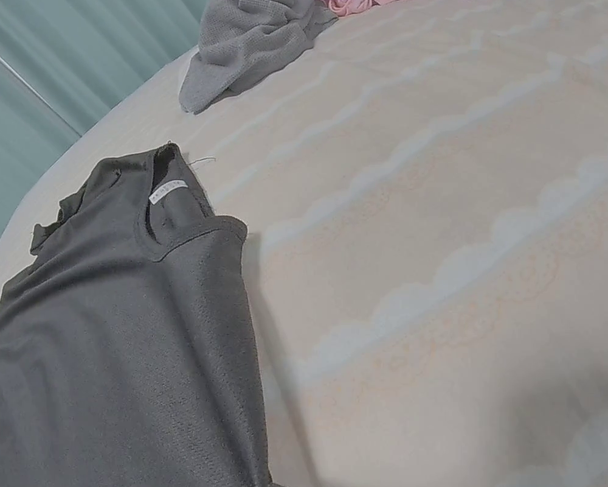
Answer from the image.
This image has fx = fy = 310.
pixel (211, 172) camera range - 261 mm.
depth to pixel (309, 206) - 179 mm.
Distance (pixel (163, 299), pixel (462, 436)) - 154 mm.
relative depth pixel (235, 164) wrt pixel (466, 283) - 138 mm.
